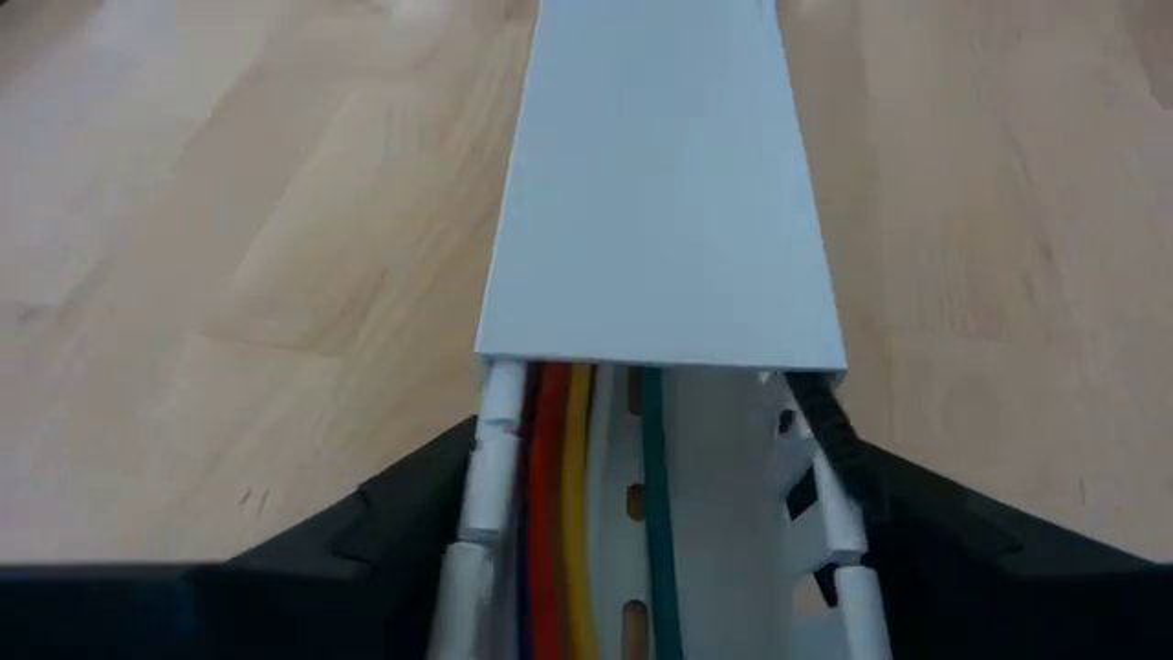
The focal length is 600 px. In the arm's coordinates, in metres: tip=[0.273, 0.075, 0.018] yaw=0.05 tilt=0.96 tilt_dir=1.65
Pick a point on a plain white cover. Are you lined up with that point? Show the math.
Plain white cover: at (662, 259)
Going straight down, the gripper lands at: (645, 439)
Error right in the picture ~ 0.003 m
Error up in the picture ~ 0.015 m
Picture right, in the arm's axes = (cos(yaw), sin(yaw)) = (cos(0.05), sin(0.05)) = (0.999, 0.050)
Picture up, in the arm's axes = (-sin(yaw), cos(yaw)) = (-0.050, 0.999)
Move = error right * picture right + error up * picture up = 0.003 * (0.999, 0.050) + 0.015 * (-0.050, 0.999) = (0.002, 0.015) m
New position = tip + move = (0.273, 0.075) + (0.002, 0.015) = (0.275, 0.090) m
Distance to move = sqrt(0.002**2 + 0.015**2) = 0.015 m
Lined up (within 0.02 m)? 0.015 < 0.02, so yes
